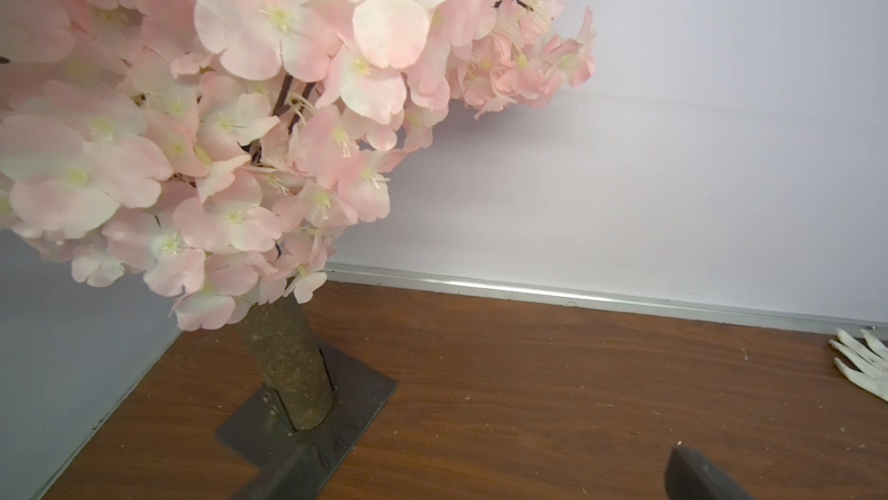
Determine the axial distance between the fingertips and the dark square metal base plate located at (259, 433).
19.0 cm
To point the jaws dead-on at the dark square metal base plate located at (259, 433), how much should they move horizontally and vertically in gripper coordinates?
24.6 cm left / 25.3 cm down
